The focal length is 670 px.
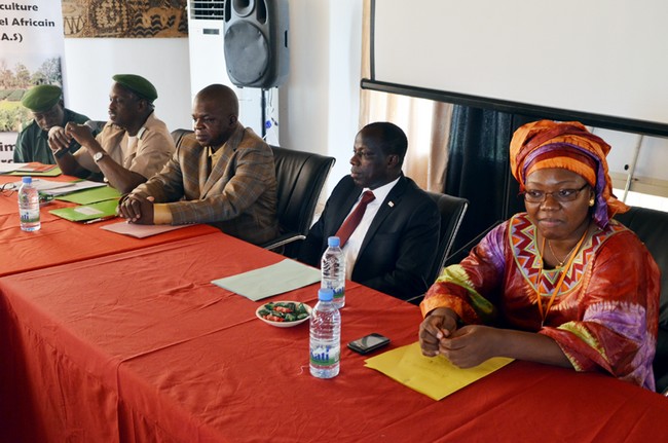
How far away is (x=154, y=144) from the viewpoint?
3.23 metres

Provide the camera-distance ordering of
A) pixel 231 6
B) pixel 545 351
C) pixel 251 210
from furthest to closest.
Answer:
pixel 231 6, pixel 251 210, pixel 545 351

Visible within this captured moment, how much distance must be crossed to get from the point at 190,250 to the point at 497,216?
2.35 meters

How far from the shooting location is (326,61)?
5.01m

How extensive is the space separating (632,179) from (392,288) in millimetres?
1794

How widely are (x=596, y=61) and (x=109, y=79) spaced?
3834 millimetres

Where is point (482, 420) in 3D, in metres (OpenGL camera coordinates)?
(0.27, -0.36, -1.23)

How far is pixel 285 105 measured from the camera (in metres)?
5.31

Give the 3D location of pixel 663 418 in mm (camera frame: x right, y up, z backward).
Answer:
(614, -368, -1252)

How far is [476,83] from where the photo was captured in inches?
120

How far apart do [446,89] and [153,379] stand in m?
2.24

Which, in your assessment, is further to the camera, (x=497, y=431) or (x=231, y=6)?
(x=231, y=6)

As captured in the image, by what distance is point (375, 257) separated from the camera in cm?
232

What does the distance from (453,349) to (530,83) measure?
1.78 meters

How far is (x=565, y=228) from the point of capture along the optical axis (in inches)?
61.2

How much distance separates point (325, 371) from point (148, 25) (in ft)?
14.8

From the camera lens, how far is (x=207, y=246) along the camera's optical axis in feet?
7.55

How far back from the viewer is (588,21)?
8.48 ft

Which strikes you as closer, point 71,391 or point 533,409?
point 533,409

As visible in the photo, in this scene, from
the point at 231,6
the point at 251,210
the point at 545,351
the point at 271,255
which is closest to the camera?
the point at 545,351

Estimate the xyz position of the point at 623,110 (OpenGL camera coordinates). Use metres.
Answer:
(1.10, 0.42, -2.56)

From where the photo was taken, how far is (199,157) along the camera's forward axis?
2922 millimetres

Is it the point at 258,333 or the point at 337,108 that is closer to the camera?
the point at 258,333
